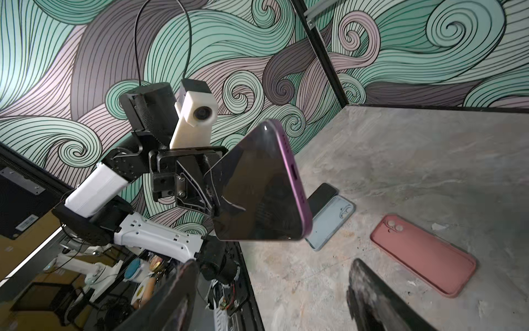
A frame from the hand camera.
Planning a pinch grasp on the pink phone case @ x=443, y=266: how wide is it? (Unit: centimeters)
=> Close to 7.8 centimeters.
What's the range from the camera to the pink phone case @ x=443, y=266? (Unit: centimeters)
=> I'd estimate 31.1 centimeters.
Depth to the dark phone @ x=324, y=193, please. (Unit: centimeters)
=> The depth is 56.9 centimeters.
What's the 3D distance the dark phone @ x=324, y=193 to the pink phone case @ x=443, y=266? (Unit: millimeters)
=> 298 millimeters
